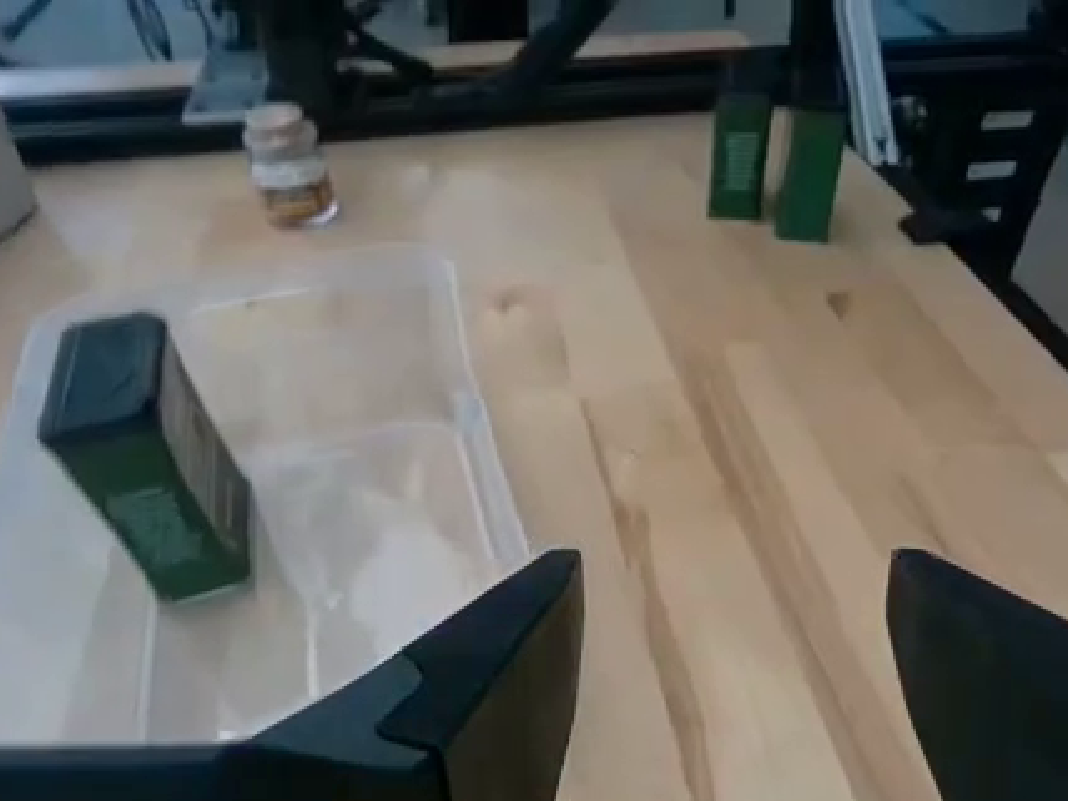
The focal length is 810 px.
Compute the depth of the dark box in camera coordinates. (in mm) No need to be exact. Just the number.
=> 238
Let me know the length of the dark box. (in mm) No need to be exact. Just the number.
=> 96
